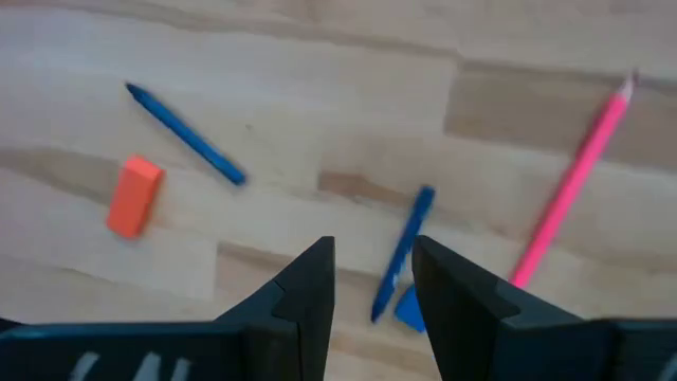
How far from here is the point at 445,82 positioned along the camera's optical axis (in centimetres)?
18.1

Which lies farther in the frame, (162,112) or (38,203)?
(38,203)

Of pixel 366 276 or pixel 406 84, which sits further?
pixel 366 276

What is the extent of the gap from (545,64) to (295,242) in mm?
167

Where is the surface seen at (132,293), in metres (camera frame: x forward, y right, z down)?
(0.232, -0.145, 0.070)

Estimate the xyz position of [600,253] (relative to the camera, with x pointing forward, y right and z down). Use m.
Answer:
(0.188, 0.141, 0.035)

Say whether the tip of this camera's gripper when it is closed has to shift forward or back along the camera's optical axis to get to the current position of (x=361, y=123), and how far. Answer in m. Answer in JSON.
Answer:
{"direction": "forward", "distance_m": 0.082}

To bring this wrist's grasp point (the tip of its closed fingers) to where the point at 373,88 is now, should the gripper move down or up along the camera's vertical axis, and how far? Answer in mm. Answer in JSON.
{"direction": "up", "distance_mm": 74}

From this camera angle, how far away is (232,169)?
0.660 feet

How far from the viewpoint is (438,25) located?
0.177 metres

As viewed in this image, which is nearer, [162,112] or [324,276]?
[324,276]

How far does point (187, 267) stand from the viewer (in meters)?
0.222

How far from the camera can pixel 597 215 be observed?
18.4cm

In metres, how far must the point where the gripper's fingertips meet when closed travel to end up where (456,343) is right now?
0.040

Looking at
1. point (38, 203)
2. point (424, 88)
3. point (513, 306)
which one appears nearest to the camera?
point (513, 306)

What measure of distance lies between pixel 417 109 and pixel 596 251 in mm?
126

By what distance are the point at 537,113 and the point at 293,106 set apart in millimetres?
131

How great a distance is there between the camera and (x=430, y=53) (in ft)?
0.589

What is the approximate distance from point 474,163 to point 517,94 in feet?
0.135

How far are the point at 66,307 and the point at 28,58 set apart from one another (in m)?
0.167

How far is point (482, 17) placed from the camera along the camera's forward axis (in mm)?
173

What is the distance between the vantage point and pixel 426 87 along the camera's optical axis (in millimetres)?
183

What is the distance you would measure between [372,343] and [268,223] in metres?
0.100

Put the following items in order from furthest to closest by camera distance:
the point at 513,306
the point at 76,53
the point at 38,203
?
the point at 38,203 > the point at 76,53 > the point at 513,306

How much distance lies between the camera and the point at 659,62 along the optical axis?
0.167 metres

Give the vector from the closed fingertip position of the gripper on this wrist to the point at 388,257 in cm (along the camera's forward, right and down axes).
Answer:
(9.4, 1.5, 2.1)

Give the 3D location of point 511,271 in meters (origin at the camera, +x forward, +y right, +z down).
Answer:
(0.196, 0.095, 0.046)
